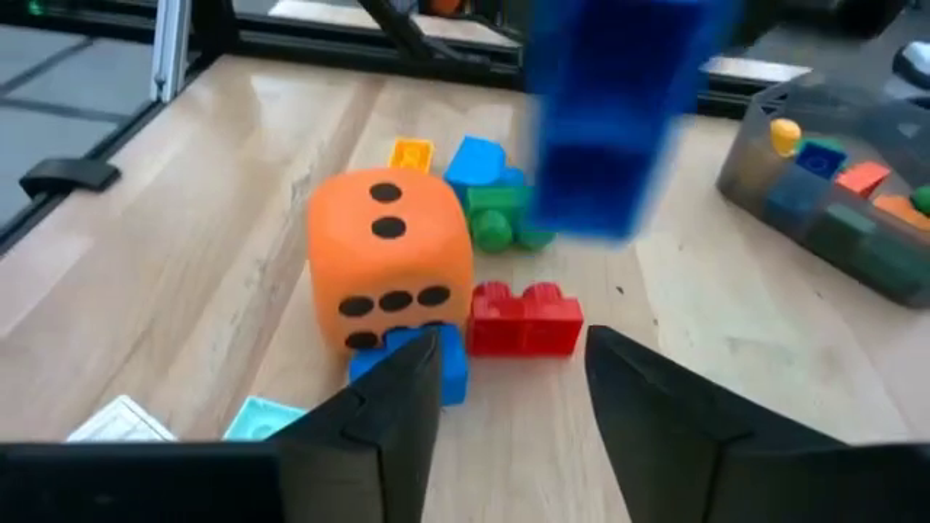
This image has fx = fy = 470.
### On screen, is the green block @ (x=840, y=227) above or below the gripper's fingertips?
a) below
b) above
b)

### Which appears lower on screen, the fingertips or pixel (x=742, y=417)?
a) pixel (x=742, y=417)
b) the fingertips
a)

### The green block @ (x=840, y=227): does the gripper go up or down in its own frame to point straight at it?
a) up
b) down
b)

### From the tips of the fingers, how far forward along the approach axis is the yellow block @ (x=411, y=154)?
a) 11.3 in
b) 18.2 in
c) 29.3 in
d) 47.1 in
a)

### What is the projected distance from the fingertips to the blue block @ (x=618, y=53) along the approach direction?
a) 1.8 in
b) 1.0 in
b)

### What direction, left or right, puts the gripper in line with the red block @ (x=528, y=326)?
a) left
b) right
b)

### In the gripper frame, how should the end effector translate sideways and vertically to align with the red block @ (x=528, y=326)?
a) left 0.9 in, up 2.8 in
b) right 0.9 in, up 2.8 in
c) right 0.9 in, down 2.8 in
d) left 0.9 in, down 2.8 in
c)

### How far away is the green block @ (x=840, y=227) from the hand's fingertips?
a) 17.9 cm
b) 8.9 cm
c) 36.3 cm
c)

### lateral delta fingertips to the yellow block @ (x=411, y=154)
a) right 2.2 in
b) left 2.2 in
b)

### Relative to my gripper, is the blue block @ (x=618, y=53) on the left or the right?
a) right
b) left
a)

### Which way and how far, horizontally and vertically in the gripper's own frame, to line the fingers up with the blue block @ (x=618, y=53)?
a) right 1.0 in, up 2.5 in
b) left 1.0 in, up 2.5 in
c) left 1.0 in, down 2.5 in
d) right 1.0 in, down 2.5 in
a)

